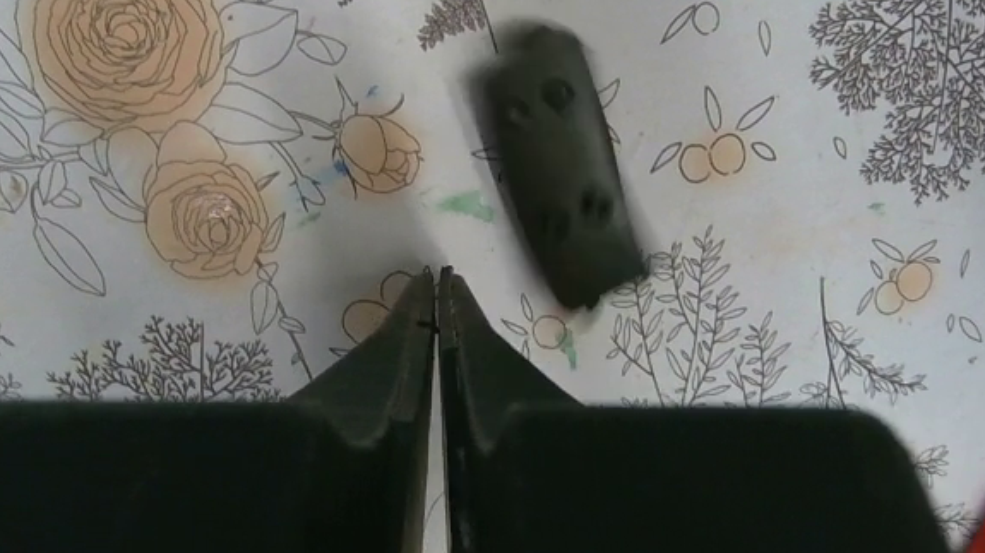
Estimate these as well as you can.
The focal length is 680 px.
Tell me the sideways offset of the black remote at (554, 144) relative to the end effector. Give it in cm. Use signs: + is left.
-2.5
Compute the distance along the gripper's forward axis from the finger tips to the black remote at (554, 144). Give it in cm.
2.2
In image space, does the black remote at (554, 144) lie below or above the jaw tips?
above
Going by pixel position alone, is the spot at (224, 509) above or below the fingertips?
below
